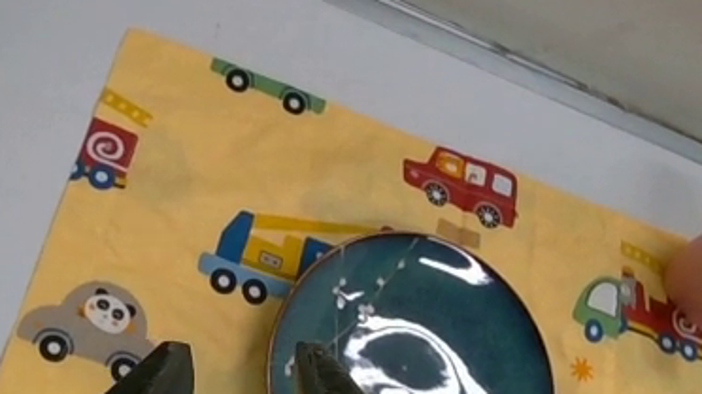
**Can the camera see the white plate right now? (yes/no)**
No

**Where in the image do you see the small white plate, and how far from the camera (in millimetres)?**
This image doesn't seem to have a small white plate in it.

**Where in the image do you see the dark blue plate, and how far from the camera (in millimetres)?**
414,359, 519 mm

